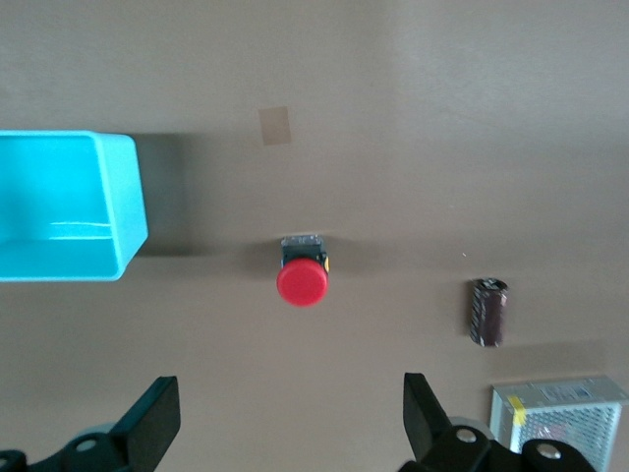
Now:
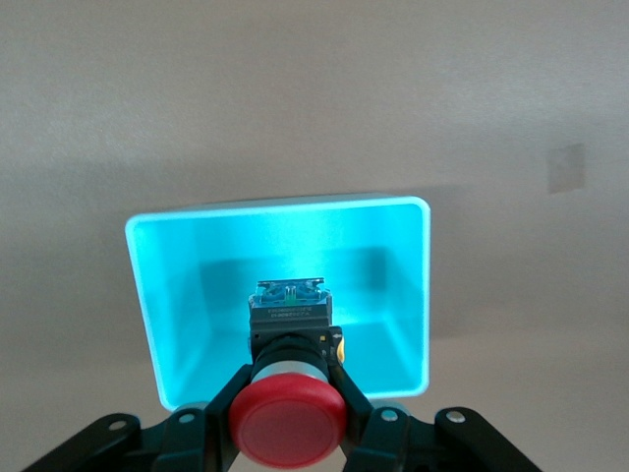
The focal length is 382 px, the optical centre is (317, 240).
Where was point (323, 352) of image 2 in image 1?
moved
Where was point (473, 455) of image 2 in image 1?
on the gripper
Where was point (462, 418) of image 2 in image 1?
on the gripper
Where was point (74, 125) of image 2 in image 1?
out of view
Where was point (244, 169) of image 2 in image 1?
[15, 107]
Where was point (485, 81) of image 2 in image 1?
[201, 50]
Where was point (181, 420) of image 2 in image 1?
on the gripper
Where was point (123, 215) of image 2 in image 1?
out of view
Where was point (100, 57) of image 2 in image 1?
out of view
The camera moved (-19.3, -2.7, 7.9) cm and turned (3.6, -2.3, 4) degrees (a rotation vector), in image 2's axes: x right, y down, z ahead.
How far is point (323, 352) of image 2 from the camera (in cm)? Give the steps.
Same point in image 1: it moved, so can't triangulate
Estimated depth ~ 15.9 cm
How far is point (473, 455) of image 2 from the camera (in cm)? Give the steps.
Same point in image 1: it moves with the camera, so can't triangulate
Estimated depth ~ 9.1 cm
